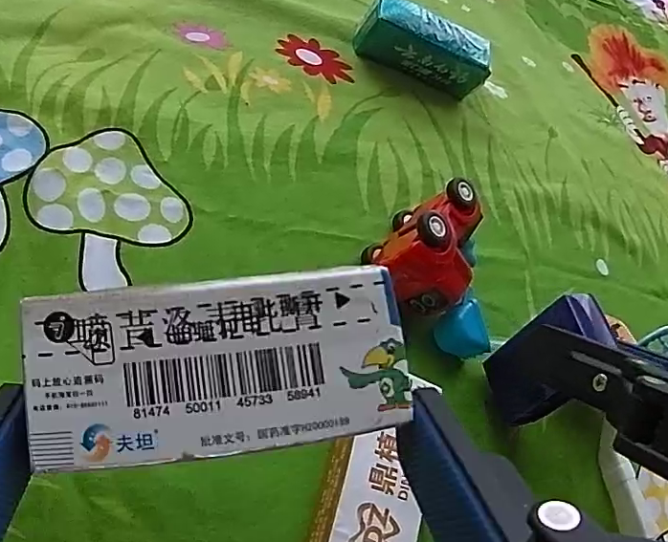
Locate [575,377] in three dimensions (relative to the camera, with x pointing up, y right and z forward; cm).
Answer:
(-3.3, 7.7, 17.3)

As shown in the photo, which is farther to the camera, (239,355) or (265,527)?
(265,527)

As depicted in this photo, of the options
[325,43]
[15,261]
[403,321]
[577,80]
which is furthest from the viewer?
[577,80]

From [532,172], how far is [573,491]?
0.567 ft

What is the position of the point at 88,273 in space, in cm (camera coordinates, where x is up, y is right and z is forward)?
(-0.1, -7.7, 17.5)

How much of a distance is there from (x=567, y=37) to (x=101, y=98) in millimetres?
391

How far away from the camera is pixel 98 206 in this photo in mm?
187

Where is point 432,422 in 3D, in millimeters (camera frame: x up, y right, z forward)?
(-28, 19, 108)

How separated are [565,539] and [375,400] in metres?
0.047

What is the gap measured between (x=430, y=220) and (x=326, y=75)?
0.115m

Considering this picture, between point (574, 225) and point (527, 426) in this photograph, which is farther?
point (574, 225)

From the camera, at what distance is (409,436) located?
0.116 meters

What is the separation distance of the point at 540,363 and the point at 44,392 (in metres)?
0.154

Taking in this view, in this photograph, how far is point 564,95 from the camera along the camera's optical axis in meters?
0.393

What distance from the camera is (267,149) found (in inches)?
9.31

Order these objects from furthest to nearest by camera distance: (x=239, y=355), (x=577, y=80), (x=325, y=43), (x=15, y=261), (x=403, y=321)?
(x=577, y=80), (x=325, y=43), (x=403, y=321), (x=15, y=261), (x=239, y=355)

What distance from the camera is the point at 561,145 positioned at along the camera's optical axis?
346mm

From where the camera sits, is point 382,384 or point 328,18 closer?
point 382,384

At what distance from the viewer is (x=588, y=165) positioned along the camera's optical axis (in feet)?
1.164

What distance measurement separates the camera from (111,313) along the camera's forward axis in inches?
4.00

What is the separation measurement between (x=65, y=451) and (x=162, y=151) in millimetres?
143

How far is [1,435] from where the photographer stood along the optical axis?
3.50 inches

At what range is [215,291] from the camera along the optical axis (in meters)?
0.109
